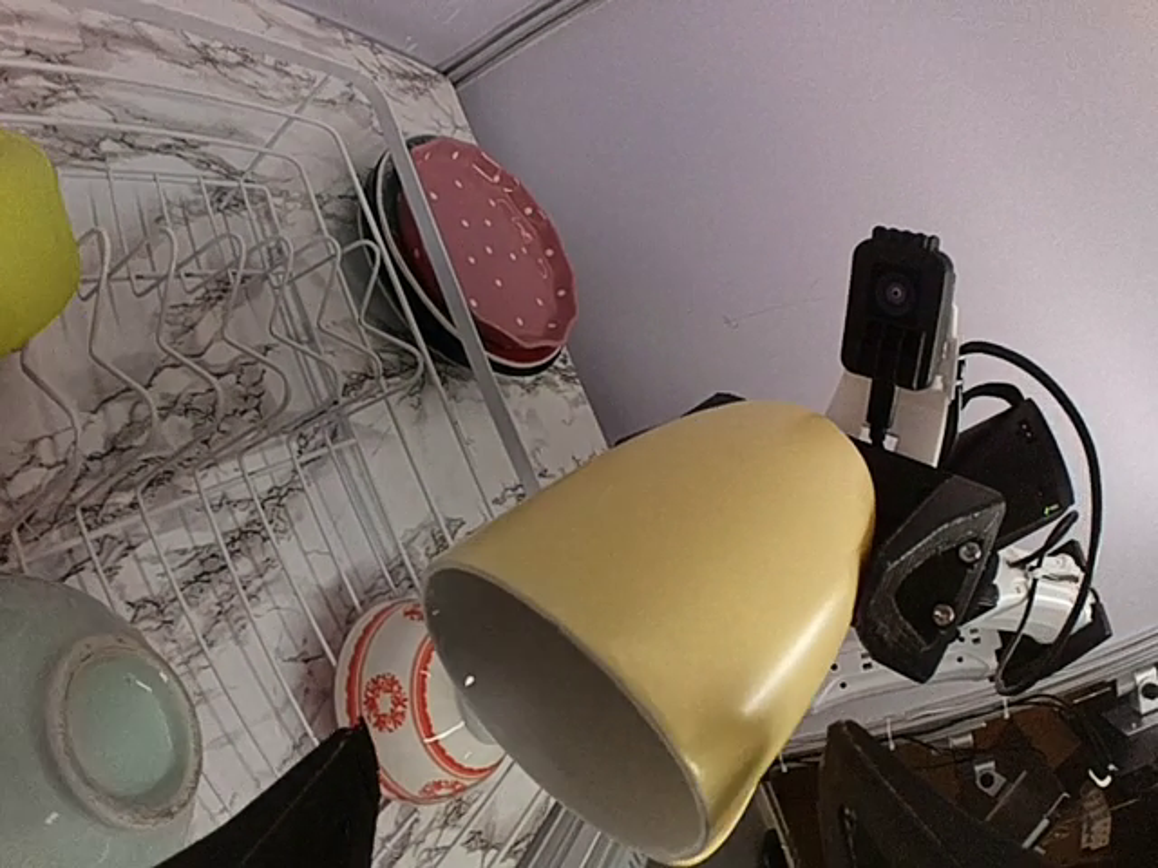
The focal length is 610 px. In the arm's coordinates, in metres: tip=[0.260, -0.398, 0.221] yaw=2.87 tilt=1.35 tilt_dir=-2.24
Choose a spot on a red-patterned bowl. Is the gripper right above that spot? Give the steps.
Red-patterned bowl: pixel (391, 682)
Spot straight below the gripper: (137, 755)
Error right in the picture ≈ 0.088 m
Error up in the picture ≈ 0.060 m
Picture right, in the arm's axes = (cos(yaw), sin(yaw)) = (cos(2.87), sin(2.87)) = (-0.963, 0.268)
Picture up, in the arm's axes = (-sin(yaw), cos(yaw)) = (-0.268, -0.963)
Move = error right · picture right + error up · picture up = 0.088 · (-0.963, 0.268) + 0.060 · (-0.268, -0.963) = (-0.101, -0.034) m
Goal = tip + move = (0.260, -0.398) + (-0.101, -0.034) = (0.159, -0.432) m
Length of the move = √((-0.101)² + (-0.034)²) = 0.107 m
Lined up (within 0.02 m)? 0.107 ≥ 0.02, so no
